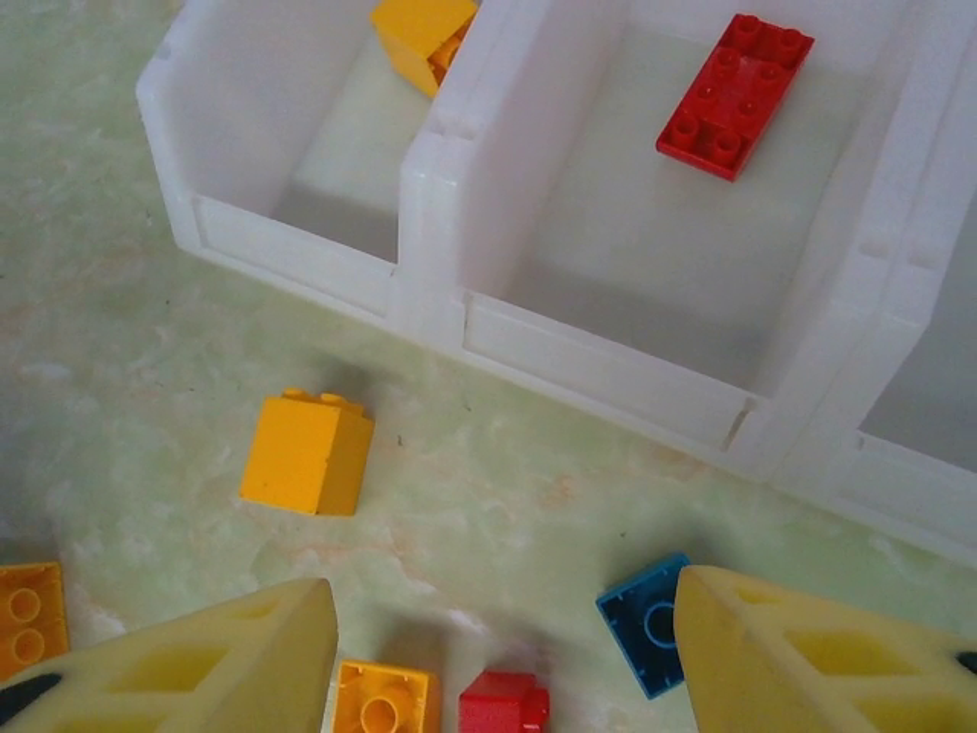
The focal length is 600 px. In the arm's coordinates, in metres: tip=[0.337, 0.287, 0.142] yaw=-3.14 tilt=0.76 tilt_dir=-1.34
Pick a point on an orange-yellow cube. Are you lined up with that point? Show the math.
Orange-yellow cube: at (309, 454)
Where the gripper would land if lowered vertically: (579, 573)
Offset right in the image ≈ -0.089 m
Offset up in the image ≈ 0.042 m
Image right, in the arm's axes = (cos(yaw), sin(yaw)) = (cos(-3.14), sin(-3.14)) = (-1.000, -0.002)
Image up, in the arm's axes = (-sin(yaw), cos(yaw)) = (0.002, -1.000)
Move = offset right × image right + offset up × image up = -0.089 × (-1.000, -0.002) + 0.042 × (0.002, -1.000) = (0.089, -0.042) m
Target = tip + move = (0.337, 0.287) + (0.089, -0.042) = (0.426, 0.245) m
Distance to move = √(0.089² + (-0.042)²) = 0.098 m
Lined up (within 0.02 m)? 0.098 ≥ 0.02, so no
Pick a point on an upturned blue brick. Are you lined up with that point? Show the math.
Upturned blue brick: at (649, 620)
Where the gripper would land if lowered vertically: (579, 573)
Offset right in the image ≈ 0.023 m
Offset up in the image ≈ -0.014 m
Image right, in the arm's axes = (cos(yaw), sin(yaw)) = (cos(-3.14), sin(-3.14)) = (-1.000, -0.002)
Image up, in the arm's axes = (-sin(yaw), cos(yaw)) = (0.002, -1.000)
Move = offset right × image right + offset up × image up = 0.023 × (-1.000, -0.002) + (-0.014) × (0.002, -1.000) = (-0.023, 0.014) m
Target = tip + move = (0.337, 0.287) + (-0.023, 0.014) = (0.314, 0.301) m
Distance to move = √((-0.023)² + 0.014²) = 0.027 m
Lined up (within 0.02 m)? 0.027 ≥ 0.02, so no
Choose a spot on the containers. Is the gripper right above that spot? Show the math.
Containers: at (458, 290)
Where the gripper would land if lowered vertically: (579, 573)
Offset right in the image ≈ -0.029 m
Offset up in the image ≈ 0.090 m
Image right, in the arm's axes = (cos(yaw), sin(yaw)) = (cos(-3.14), sin(-3.14)) = (-1.000, -0.002)
Image up, in the arm's axes = (-sin(yaw), cos(yaw)) = (0.002, -1.000)
Move = offset right × image right + offset up × image up = -0.029 × (-1.000, -0.002) + 0.090 × (0.002, -1.000) = (0.029, -0.090) m
Target = tip + move = (0.337, 0.287) + (0.029, -0.090) = (0.366, 0.197) m
Distance to move = √(0.029² + (-0.090)²) = 0.095 m
Lined up (within 0.02 m)? 0.095 ≥ 0.02, so no
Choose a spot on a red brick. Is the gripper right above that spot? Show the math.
Red brick: at (506, 707)
Where the gripper would land if lowered vertically: (579, 573)
Offset right in the image ≈ -0.021 m
Offset up in the image ≈ -0.037 m
Image right, in the arm's axes = (cos(yaw), sin(yaw)) = (cos(-3.14), sin(-3.14)) = (-1.000, -0.002)
Image up, in the arm's axes = (-sin(yaw), cos(yaw)) = (0.002, -1.000)
Move = offset right × image right + offset up × image up = -0.021 × (-1.000, -0.002) + (-0.037) × (0.002, -1.000) = (0.021, 0.037) m
Target = tip + move = (0.337, 0.287) + (0.021, 0.037) = (0.358, 0.324) m
Distance to move = √(0.021² + 0.037²) = 0.043 m
Lined up (within 0.02 m)? 0.043 ≥ 0.02, so no
